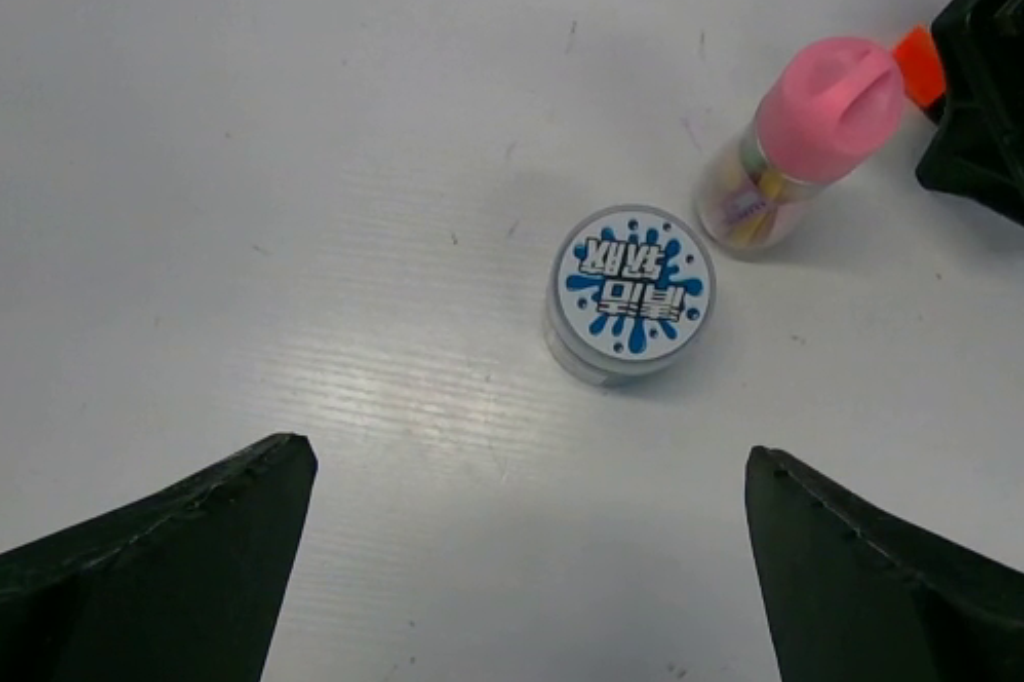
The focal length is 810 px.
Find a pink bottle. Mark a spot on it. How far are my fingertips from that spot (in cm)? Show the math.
Where the fingertips would meet: pixel (523, 459), depth ≈ 14.9 cm
Pink bottle: pixel (832, 109), depth ≈ 25.5 cm
Ahead = object depth − fingertip depth = 25.5 − 14.9 = 10.6 cm
Right of the fingertips ≈ 9.4 cm
Down from the fingertips ≈ -9.9 cm
Total distance = √(ahead² + right² + down²) = √(10.6² + 9.4² + (-9.9)²) = 17.3 cm
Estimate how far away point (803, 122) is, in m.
0.261
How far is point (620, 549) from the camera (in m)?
0.360
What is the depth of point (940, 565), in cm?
8.8
